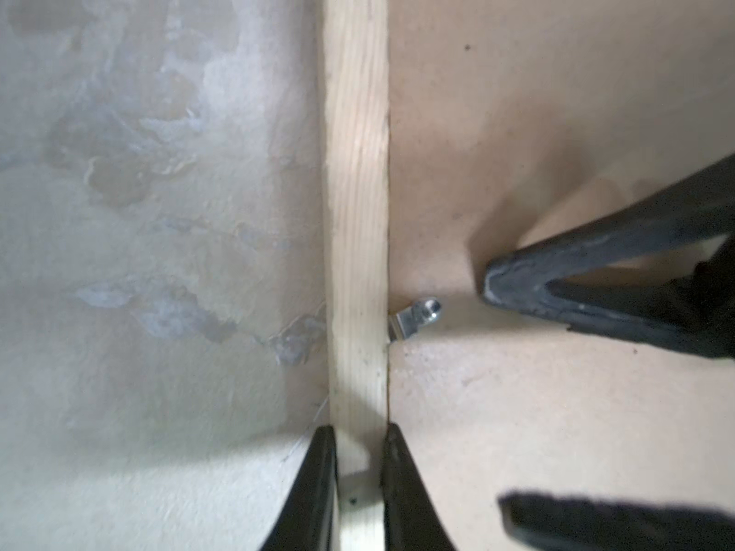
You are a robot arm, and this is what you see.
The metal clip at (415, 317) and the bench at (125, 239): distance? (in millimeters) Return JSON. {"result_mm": 85}
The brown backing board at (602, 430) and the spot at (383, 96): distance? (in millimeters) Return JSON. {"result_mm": 140}
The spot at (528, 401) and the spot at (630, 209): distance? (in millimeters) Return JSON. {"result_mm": 71}
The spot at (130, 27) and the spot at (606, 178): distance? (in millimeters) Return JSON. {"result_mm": 139}
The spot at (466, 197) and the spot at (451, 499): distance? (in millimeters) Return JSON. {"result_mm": 103}
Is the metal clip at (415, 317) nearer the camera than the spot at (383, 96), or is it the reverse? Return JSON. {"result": "spot at (383, 96)"}
